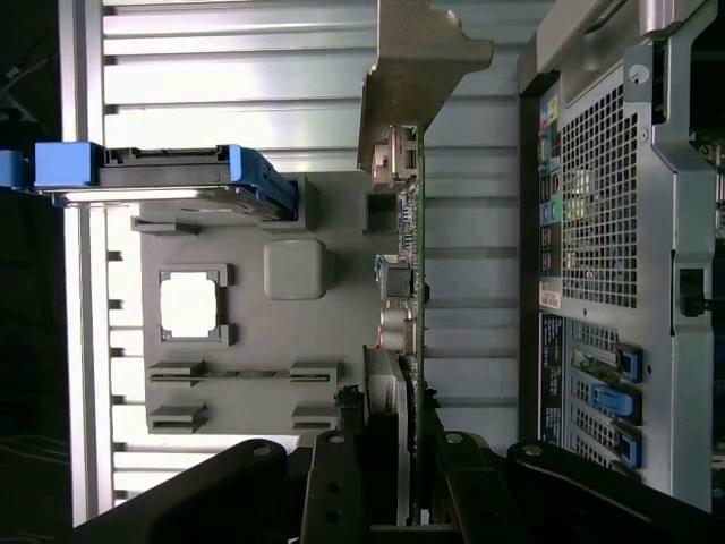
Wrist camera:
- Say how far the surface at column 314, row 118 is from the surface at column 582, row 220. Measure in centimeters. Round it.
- ~21 centimeters
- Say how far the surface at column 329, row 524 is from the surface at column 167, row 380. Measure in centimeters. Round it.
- ~30 centimeters
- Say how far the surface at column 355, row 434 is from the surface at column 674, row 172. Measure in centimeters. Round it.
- ~17 centimeters
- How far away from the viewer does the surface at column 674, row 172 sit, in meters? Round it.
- ~0.18 meters
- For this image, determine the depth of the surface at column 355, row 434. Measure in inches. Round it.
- ~4 inches
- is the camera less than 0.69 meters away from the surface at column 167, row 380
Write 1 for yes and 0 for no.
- 1
